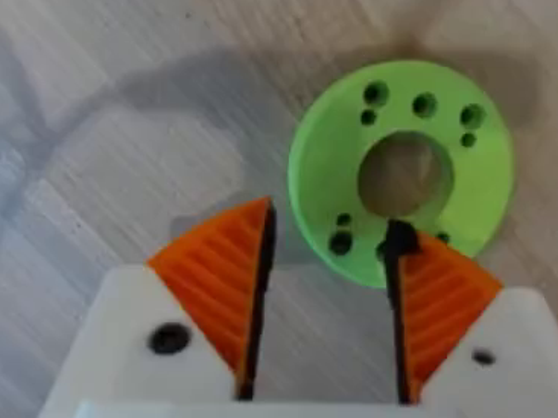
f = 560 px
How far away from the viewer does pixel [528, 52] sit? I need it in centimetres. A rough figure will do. 22 centimetres.
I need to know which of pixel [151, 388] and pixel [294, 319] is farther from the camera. Pixel [294, 319].
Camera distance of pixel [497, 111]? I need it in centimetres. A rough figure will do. 20 centimetres.
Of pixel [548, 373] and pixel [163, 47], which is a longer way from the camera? Pixel [163, 47].
